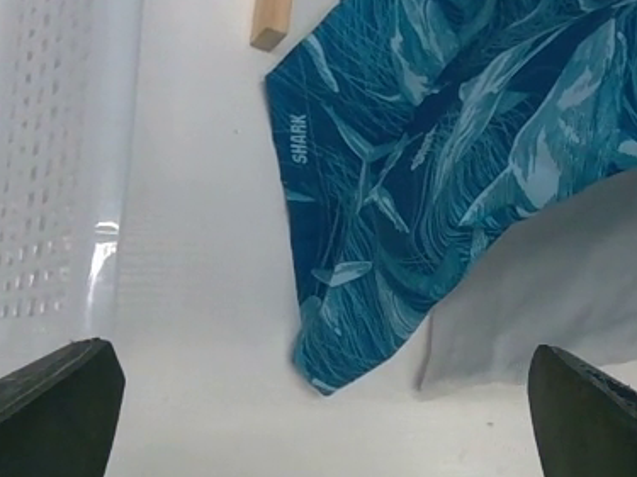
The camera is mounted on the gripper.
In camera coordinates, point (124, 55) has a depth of 25.6 cm.
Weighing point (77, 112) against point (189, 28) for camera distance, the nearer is point (77, 112).
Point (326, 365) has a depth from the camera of 35.2 cm.
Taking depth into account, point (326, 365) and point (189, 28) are 18.2 cm apart.
